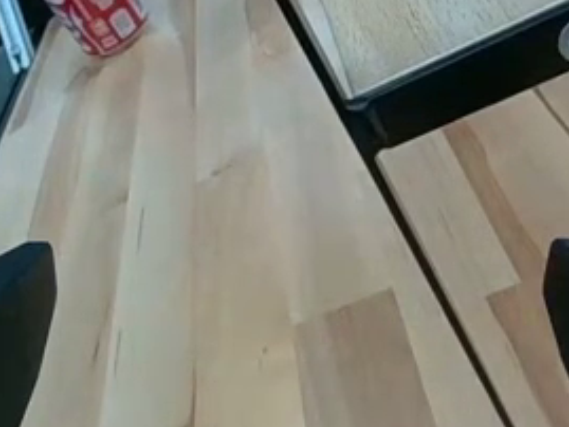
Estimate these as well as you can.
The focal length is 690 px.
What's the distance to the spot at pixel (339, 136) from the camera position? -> Maybe 14.4in.
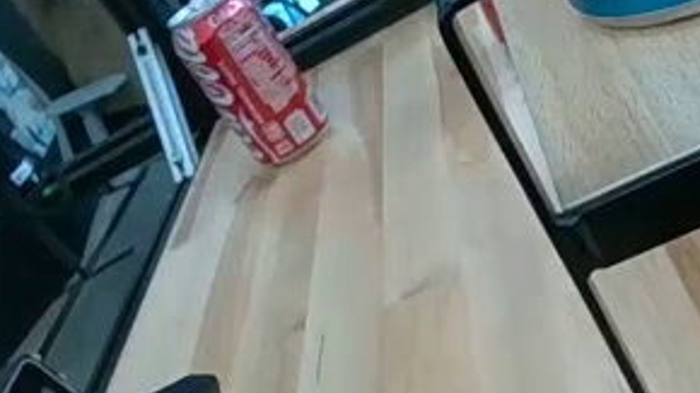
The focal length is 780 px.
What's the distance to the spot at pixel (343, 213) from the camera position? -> Maybe 19.8in.
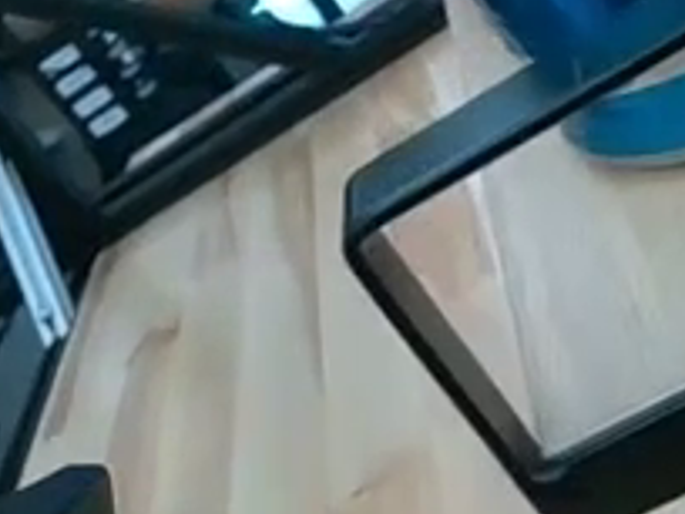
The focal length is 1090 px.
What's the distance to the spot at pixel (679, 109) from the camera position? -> Maybe 5.3in.
